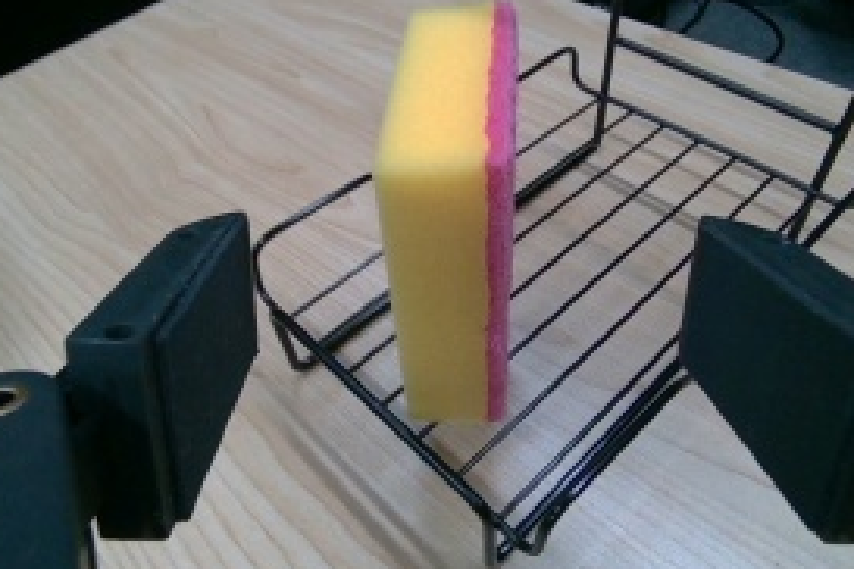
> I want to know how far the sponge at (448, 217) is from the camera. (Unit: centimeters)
About 14.7 centimeters from the camera.
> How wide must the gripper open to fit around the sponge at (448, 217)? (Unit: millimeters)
Somewhere near 29 millimeters.
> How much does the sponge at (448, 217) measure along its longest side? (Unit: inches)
It measures roughly 4.7 inches.
